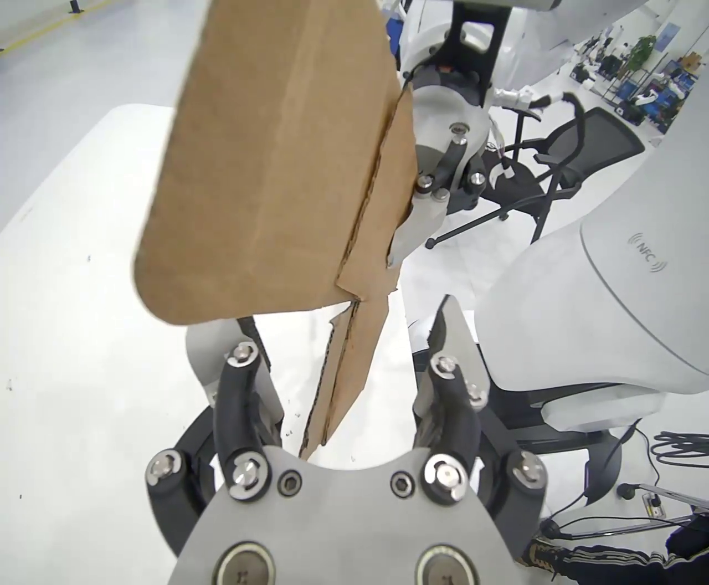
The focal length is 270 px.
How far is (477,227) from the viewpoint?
1716 mm

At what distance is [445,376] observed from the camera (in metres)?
0.09

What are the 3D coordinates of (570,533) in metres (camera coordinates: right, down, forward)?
(0.770, 0.798, 0.807)

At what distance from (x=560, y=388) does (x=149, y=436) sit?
18.37 inches

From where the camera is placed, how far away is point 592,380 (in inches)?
10.24

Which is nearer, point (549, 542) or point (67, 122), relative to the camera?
point (549, 542)

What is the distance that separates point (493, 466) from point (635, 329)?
0.27 metres

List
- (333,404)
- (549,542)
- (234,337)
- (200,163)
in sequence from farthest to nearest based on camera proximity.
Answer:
(549,542)
(333,404)
(234,337)
(200,163)

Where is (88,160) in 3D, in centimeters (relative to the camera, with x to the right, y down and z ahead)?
(-44.6, -24.2, 42.8)

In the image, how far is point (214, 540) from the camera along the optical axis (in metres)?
0.05

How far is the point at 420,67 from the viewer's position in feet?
0.60

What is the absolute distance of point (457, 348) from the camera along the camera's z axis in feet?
0.32

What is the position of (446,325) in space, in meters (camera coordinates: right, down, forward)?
(0.040, 0.010, 0.105)

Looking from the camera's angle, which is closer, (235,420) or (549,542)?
(235,420)

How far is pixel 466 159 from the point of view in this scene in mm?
151

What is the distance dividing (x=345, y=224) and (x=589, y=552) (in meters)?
1.11

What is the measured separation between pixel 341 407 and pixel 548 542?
1.16 meters

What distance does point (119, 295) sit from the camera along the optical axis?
0.32m

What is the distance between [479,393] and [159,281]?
0.09m

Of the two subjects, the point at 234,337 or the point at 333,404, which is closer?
the point at 234,337

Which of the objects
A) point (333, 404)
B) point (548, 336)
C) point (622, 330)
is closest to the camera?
point (333, 404)

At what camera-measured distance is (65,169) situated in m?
0.41

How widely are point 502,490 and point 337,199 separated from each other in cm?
8.4
